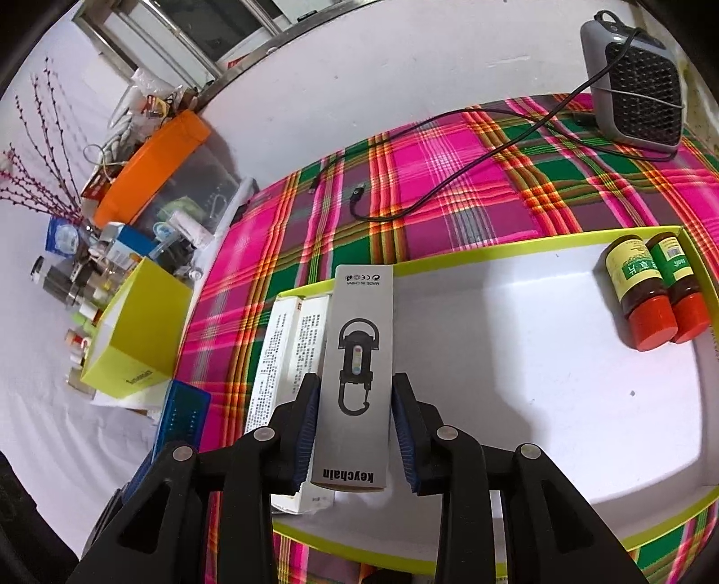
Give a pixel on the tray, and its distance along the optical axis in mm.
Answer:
[494, 252], 130 mm

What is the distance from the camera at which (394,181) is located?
255mm

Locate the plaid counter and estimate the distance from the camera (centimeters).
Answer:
(431, 161), 24.5 centimeters

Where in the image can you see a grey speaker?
(638, 81)

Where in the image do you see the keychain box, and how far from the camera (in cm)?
(357,373), 11.4 cm

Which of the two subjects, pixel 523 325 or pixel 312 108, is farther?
pixel 312 108

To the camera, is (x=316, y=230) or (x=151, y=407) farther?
(x=151, y=407)

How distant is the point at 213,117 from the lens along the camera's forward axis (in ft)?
1.362

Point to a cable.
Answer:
[414, 206]

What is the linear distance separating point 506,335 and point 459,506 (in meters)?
0.106

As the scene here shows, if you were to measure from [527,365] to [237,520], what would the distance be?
5.46 inches

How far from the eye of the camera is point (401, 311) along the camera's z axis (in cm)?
17.2

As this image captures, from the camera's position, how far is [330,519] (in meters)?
0.126

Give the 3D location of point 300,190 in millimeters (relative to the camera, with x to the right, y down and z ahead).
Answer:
(-76, -160, 346)

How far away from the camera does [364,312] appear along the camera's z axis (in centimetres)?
13.0

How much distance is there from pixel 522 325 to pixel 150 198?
0.522m

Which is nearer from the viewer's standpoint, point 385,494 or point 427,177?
point 385,494

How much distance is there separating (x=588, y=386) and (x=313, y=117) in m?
0.574

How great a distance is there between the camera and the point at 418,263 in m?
0.150

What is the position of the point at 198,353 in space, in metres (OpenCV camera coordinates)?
(-0.180, 0.051, 0.274)

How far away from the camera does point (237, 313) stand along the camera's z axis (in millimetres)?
270

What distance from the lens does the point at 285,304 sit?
176mm
